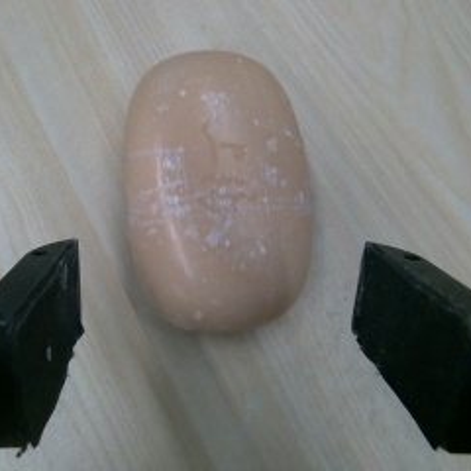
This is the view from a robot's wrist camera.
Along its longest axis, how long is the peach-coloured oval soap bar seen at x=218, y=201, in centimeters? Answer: About 8.9cm
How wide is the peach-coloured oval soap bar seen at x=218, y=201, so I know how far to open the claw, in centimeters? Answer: About 5.6cm
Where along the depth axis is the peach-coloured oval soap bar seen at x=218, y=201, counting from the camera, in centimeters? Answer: About 12.3cm
